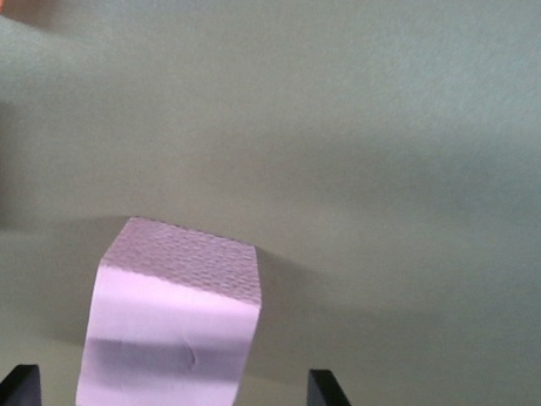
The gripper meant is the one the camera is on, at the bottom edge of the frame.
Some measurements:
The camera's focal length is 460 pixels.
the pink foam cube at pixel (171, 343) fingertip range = 0.7 in
